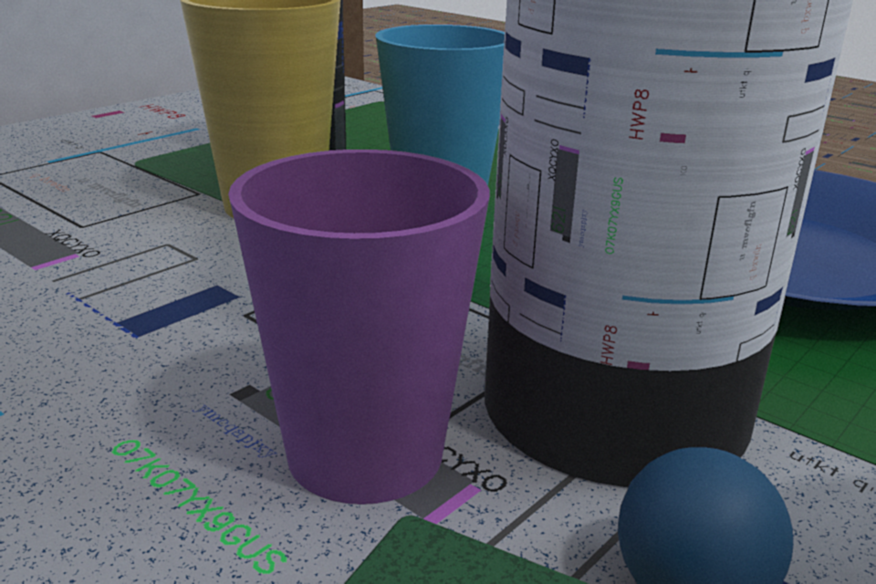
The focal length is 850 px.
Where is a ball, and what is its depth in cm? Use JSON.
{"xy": [704, 522], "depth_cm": 18.6}
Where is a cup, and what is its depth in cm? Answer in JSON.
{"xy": [263, 78], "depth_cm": 38.0}
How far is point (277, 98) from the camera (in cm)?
38.6
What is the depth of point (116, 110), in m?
0.601
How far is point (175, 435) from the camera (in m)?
0.265
